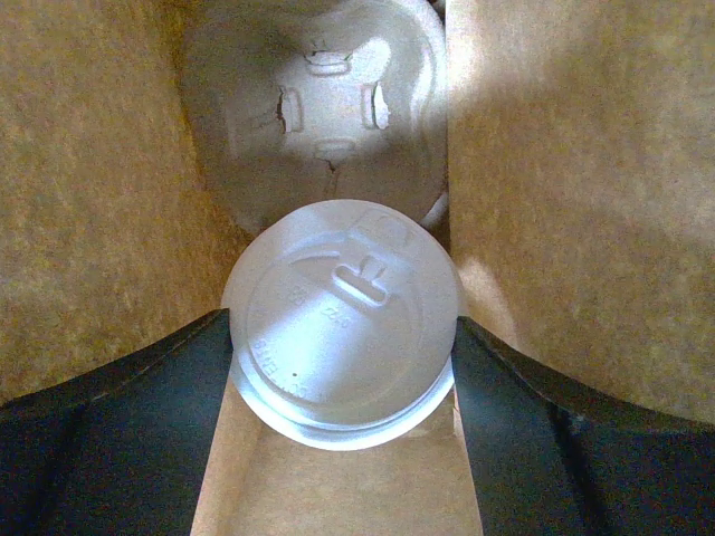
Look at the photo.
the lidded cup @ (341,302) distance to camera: 12.7 centimeters
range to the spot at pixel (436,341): 12.6 centimeters
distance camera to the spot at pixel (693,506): 4.3 centimeters
